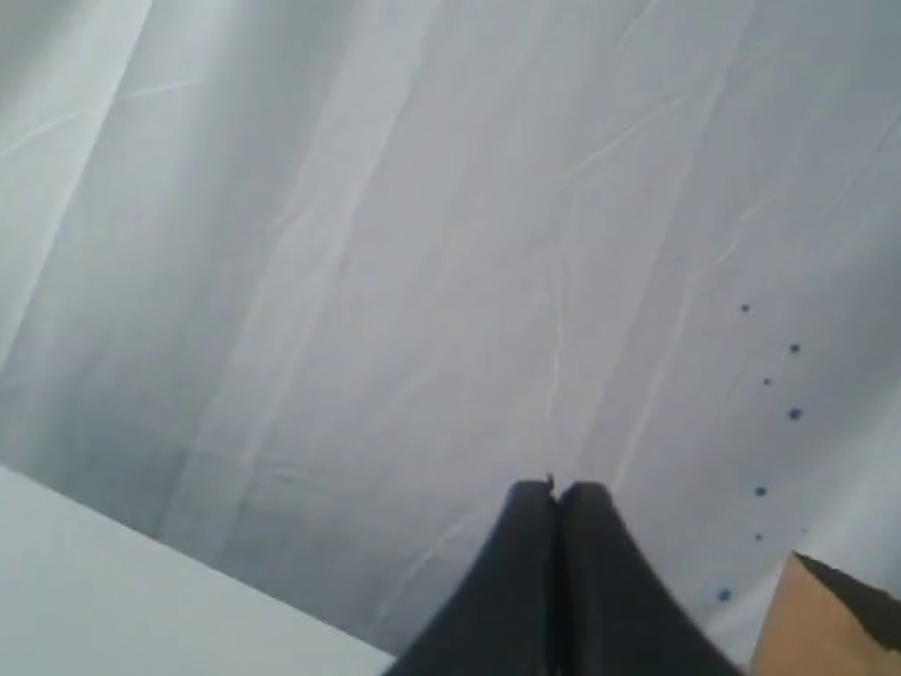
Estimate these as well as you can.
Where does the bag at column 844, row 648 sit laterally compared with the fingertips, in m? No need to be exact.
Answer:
0.11 meters to the right
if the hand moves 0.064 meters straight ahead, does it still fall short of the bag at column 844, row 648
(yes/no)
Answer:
Yes
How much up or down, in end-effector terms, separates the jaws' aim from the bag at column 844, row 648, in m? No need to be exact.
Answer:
0.15 meters down
